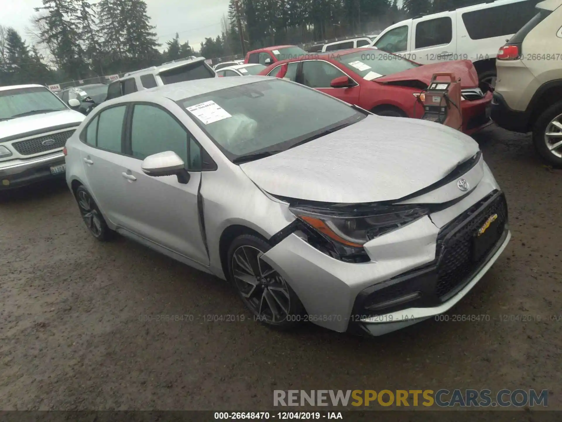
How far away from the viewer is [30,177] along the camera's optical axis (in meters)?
6.68

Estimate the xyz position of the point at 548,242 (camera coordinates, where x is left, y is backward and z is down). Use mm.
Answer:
(-2157, -3414, 251)

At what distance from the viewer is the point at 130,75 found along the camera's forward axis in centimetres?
982

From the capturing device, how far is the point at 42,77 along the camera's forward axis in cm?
4356

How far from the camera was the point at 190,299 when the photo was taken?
3.55 m

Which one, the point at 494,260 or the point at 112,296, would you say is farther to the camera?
the point at 112,296

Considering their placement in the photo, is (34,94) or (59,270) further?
(34,94)

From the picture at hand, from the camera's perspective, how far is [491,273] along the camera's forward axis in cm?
313

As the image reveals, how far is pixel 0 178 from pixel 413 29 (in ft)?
26.8

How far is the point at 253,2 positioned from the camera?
45.9 meters

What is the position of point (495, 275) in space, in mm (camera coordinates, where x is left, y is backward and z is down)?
(-1571, -3105, 473)

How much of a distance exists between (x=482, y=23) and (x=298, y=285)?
782 cm

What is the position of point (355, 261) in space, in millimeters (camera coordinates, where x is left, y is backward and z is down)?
(-406, -2297, 272)

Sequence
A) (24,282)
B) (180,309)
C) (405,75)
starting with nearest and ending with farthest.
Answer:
(180,309), (24,282), (405,75)

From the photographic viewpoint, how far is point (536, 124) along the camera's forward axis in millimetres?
4621

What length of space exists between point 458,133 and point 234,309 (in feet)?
7.06

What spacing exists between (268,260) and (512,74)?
12.8ft

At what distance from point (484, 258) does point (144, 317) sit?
2.58 m

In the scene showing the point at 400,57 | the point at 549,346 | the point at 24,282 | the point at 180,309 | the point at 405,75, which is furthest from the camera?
the point at 400,57

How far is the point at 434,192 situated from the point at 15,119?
749 centimetres

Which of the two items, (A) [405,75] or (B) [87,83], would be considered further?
(B) [87,83]

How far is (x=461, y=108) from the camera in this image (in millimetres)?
5086

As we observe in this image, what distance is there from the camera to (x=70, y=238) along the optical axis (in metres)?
5.32
